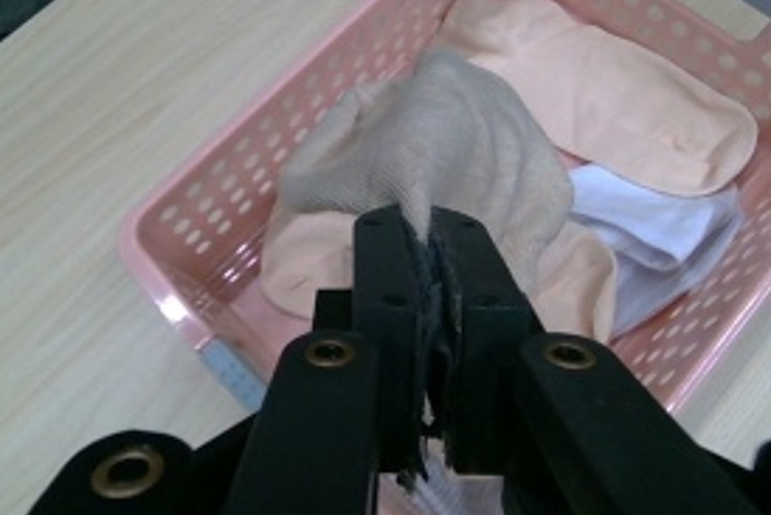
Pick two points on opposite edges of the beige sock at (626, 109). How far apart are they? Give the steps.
Real size ≈ 17.7 cm
Endpoints: (448, 19), (739, 167)
Size in the image = √((739 - 448)² + (167 - 19)²) = 326 px
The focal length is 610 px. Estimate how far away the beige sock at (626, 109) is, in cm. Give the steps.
Distance = focal length × real size / size in the image = 610 × 17.7 / 326 = 33.1 cm
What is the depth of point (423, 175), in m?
0.137
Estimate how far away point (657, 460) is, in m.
0.057
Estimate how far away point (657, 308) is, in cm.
30.2
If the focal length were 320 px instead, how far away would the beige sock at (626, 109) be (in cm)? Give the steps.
Distance = focal length × real size / size in the image = 320 × 17.7 / 326 = 17.4 cm
